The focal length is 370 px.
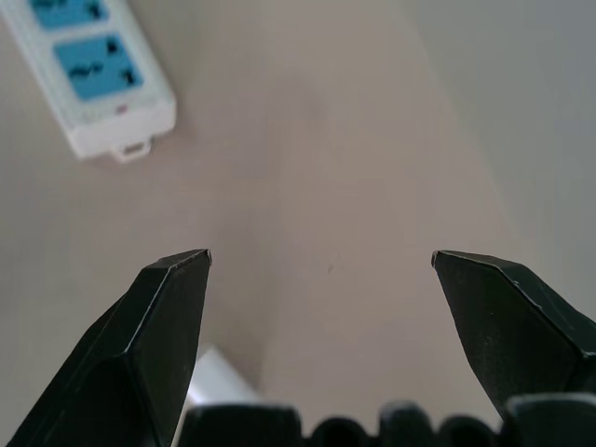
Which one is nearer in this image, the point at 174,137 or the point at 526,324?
the point at 526,324

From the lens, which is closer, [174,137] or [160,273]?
[160,273]

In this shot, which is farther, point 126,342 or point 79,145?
point 79,145

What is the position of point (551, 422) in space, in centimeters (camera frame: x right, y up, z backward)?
(3.3, -2.5, -4.6)

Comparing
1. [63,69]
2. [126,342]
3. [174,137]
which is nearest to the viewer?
[126,342]

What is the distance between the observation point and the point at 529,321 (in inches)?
2.63

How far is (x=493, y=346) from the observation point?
0.254 feet

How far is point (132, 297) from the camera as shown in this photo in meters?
0.068

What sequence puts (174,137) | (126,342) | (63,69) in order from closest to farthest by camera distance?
(126,342)
(63,69)
(174,137)

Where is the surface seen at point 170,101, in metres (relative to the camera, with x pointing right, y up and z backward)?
(-0.066, 0.066, -0.197)

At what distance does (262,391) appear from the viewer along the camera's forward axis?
21.3 cm

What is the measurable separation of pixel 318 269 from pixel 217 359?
85mm

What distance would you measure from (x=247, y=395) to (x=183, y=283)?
0.507 feet

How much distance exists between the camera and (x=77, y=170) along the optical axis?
20.7 centimetres

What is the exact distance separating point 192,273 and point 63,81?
151 millimetres

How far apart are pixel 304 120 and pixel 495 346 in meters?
0.218

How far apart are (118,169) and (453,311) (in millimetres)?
195

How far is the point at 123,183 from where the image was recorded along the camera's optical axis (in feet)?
0.702

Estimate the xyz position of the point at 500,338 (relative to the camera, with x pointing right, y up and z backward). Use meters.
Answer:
(0.042, -0.024, -0.075)

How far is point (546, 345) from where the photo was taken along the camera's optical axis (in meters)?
0.063

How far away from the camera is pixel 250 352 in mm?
216

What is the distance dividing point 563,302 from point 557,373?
0.013 meters

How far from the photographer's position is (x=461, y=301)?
0.298ft
